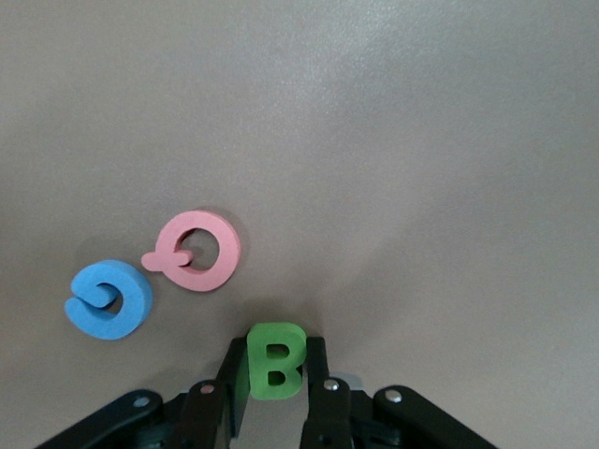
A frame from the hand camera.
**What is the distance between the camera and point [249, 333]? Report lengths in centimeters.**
14.5cm, roughly.

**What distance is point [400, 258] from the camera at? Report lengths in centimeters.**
Point [400, 258] sits about 15.4cm away.

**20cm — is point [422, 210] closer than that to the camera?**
Yes.

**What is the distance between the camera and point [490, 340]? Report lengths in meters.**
It's about 0.159m away.

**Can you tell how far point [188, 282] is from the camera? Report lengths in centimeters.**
That's 14.4cm.

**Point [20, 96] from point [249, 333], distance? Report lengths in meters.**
Somewhere around 0.132m.

